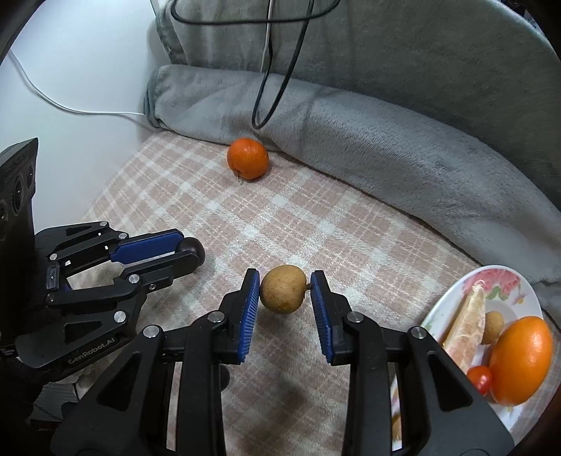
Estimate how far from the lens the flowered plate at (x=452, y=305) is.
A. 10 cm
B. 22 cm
A. 10 cm

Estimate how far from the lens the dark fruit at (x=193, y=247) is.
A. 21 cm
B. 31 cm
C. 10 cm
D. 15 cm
D. 15 cm

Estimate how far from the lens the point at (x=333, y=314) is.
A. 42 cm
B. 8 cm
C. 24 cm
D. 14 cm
B. 8 cm

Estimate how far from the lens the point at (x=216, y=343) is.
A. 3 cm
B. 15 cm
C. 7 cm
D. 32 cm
C. 7 cm

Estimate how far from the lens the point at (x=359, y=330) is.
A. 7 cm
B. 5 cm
A. 7 cm

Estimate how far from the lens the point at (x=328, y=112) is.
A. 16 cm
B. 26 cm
A. 16 cm

